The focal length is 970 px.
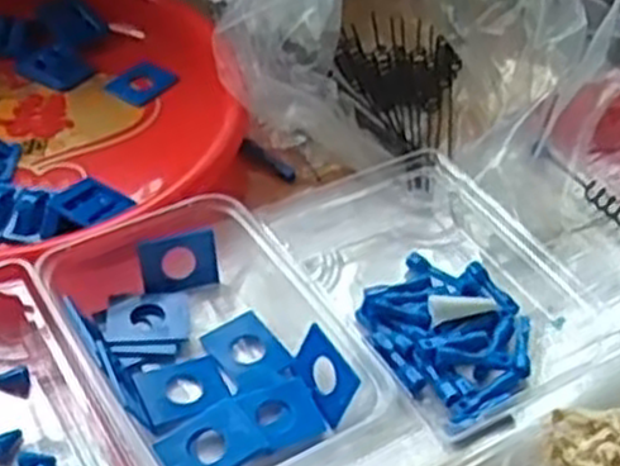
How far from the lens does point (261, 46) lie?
1.988ft

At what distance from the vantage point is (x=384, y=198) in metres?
0.580

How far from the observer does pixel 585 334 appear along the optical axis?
1.659 feet

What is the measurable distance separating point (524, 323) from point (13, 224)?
0.282m

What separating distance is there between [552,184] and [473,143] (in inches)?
2.15

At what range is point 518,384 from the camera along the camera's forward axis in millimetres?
477

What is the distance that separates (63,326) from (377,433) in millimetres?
155

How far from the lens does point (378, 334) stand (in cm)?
49.4

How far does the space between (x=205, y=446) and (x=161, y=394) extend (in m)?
0.040

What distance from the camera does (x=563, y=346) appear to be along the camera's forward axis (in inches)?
19.77

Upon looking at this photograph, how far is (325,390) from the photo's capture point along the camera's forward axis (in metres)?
0.462

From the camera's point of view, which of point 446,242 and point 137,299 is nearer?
point 137,299

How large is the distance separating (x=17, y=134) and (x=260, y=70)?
0.518 ft

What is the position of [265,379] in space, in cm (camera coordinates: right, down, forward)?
(-2.2, 7.1, 47.4)

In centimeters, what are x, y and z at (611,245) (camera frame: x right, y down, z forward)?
(17.8, 0.7, 57.2)

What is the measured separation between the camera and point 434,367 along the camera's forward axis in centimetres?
47.9

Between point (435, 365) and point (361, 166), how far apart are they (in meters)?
0.161

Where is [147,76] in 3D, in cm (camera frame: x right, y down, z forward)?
(-11.0, -10.6, 65.8)

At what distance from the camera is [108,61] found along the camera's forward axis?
65.8cm
